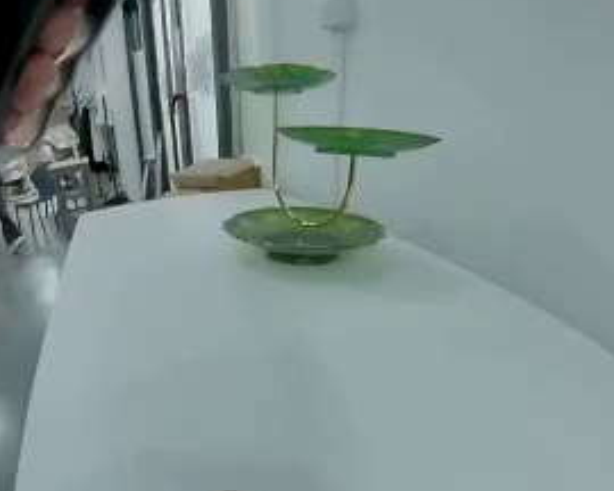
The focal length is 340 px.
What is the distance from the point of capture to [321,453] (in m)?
0.20

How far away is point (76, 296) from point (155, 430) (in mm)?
276

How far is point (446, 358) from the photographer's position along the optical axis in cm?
31.4

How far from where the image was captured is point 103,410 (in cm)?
20.6

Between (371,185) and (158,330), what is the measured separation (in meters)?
0.71

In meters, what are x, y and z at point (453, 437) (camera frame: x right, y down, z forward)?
(0.112, 0.129, 0.220)

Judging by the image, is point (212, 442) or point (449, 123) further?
point (449, 123)

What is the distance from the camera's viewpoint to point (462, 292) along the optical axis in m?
0.46

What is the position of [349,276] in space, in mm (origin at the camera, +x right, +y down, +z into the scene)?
(57, 40, 479)

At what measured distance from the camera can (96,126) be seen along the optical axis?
149.50 inches

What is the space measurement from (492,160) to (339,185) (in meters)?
0.43

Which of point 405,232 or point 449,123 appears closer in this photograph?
point 449,123

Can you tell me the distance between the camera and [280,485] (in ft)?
0.56

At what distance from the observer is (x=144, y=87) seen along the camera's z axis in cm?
368.3

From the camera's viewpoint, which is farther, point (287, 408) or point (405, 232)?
point (405, 232)

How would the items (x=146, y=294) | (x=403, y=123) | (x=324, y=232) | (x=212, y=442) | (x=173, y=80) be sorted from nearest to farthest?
(x=212, y=442) → (x=146, y=294) → (x=324, y=232) → (x=403, y=123) → (x=173, y=80)

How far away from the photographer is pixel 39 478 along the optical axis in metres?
0.14

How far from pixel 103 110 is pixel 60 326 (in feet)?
14.35

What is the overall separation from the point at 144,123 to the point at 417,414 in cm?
452.6

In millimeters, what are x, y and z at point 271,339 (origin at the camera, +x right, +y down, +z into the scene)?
(-32, 89, 319)

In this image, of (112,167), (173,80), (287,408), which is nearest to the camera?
(287,408)

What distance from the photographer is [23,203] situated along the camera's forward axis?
10.826 ft

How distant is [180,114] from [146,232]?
2351mm
